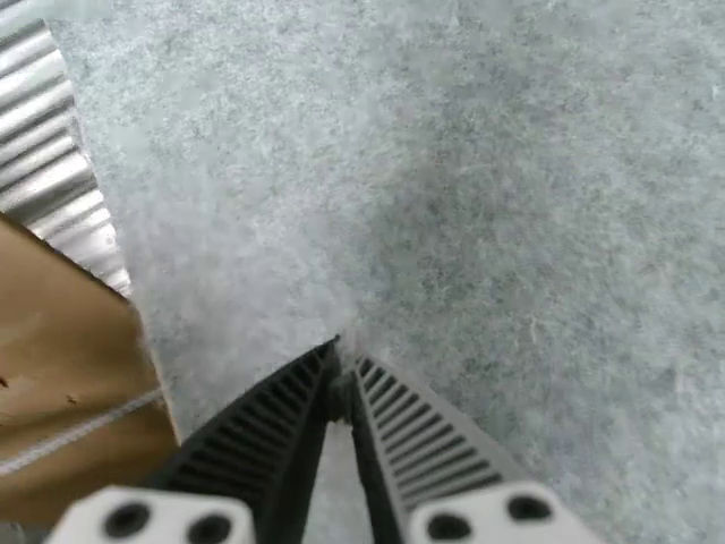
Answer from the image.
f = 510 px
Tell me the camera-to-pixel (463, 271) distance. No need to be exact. about 22 cm
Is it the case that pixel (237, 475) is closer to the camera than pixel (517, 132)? yep
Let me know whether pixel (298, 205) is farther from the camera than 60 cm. nope
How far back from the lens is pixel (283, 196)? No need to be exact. about 25 cm
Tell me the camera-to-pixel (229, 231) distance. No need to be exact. about 25 cm
